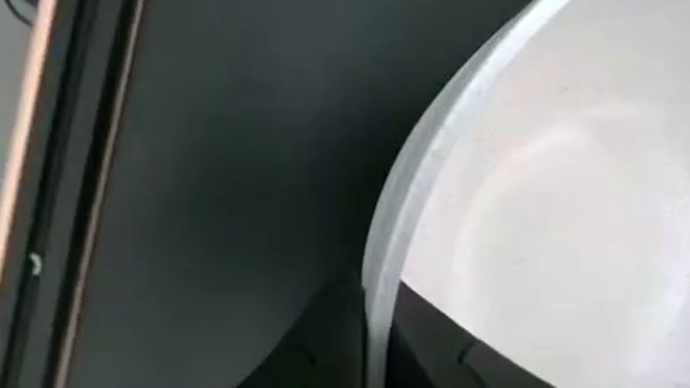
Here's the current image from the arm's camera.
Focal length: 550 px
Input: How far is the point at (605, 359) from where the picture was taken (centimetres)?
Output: roughly 14.5 centimetres
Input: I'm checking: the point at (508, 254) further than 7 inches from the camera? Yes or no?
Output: no
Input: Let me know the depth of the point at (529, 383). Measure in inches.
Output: roughly 2.5 inches
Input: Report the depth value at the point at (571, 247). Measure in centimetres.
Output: roughly 13.9 centimetres
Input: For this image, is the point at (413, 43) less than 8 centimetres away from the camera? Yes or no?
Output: no
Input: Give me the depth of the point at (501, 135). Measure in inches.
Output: roughly 4.8 inches
